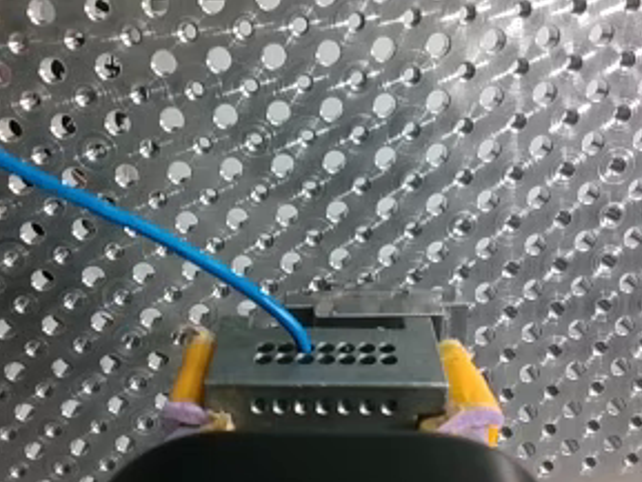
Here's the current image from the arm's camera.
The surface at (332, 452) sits 8.7 cm from the camera.
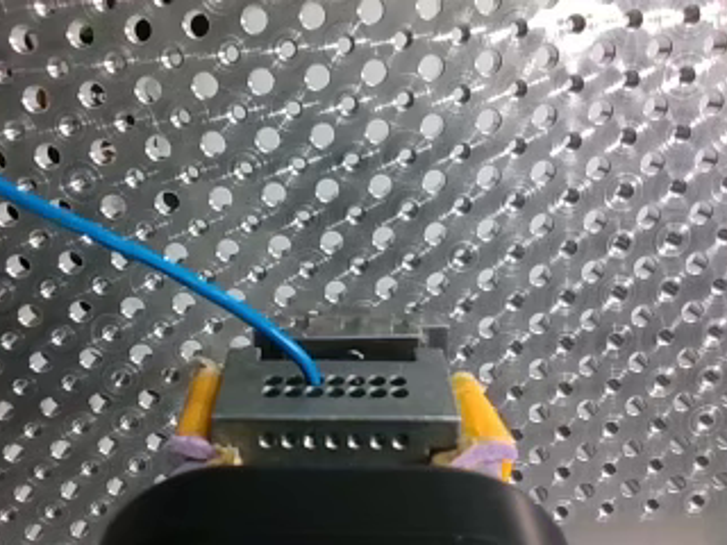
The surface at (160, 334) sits 26.9 cm from the camera.
